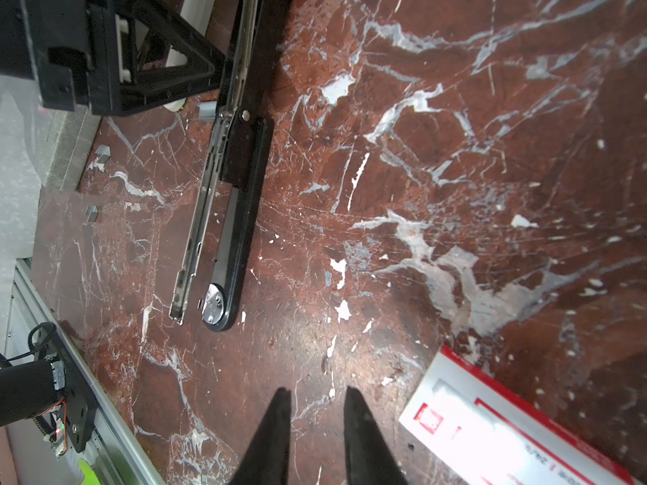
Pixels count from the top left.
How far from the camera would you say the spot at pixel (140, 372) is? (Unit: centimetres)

27.4 centimetres.

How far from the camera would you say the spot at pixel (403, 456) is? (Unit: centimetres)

14.1 centimetres.

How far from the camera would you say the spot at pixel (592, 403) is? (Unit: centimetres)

10.7 centimetres.

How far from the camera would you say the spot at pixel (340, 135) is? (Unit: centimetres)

16.5 centimetres.

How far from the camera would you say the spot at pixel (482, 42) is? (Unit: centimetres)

12.9 centimetres.

